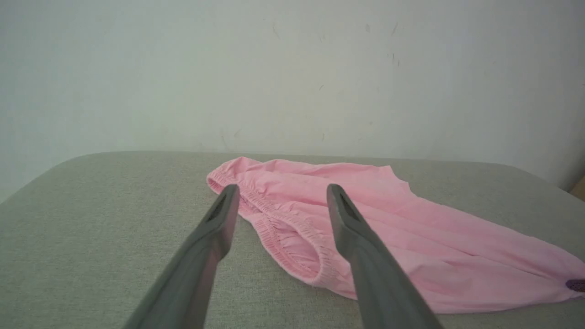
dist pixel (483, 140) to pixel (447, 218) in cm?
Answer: roughly 59 cm
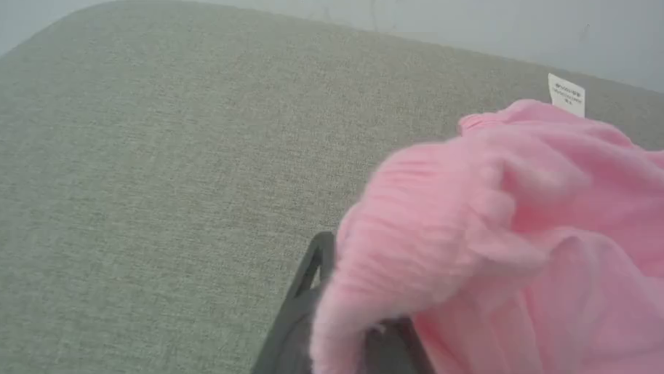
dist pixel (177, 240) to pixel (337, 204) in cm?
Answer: roughly 7 cm
